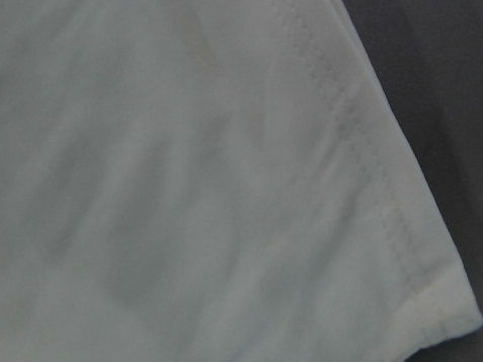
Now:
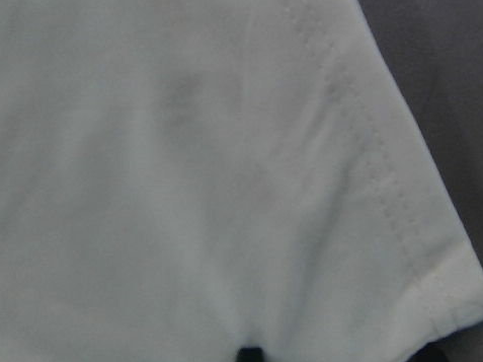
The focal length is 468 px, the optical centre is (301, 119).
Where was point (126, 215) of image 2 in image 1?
[165, 233]
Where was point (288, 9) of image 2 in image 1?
[304, 59]
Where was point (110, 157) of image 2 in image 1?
[153, 184]
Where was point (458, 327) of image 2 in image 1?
[446, 337]
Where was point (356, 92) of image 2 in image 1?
[363, 131]
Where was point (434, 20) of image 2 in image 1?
[433, 66]
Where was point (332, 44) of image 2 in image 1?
[342, 89]
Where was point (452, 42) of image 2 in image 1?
[448, 85]
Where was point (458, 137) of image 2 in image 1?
[453, 169]
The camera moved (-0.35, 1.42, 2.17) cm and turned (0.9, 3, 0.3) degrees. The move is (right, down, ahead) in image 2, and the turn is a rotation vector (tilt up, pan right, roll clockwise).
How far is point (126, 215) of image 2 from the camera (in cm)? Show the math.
In image 1: (165, 233)
Lens distortion: small
Without the rotation = (165, 233) rotated by (-0.9, -3, -0.3) degrees = (138, 244)
Shift in y = 244 - 215 = 29 px
Pixels from centre = 244 - 119 = 125 px
Depth = (focal length · move down - pixels from centre · move ahead) / shift = (468 · 1.42 - 125 · 2.17) / 29 = (664.56 - 271.25) / 29 = 393.31 / 29 = 13.6 cm
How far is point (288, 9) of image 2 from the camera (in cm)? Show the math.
In image 1: (304, 59)
Lens distortion: small
Without the rotation = (304, 59) rotated by (-0.9, -3, -0.3) degrees = (279, 66)
Shift in y = 66 - 9 = 57 px
Pixels from centre = 66 - 119 = -53 px
Depth = (focal length · move down - pixels from centre · move ahead) / shift = (468 · 1.42 - (-53) · 2.17) / 57 = (664.56 - (-115.01)) / 57 = 779.57 / 57 = 13.7 cm
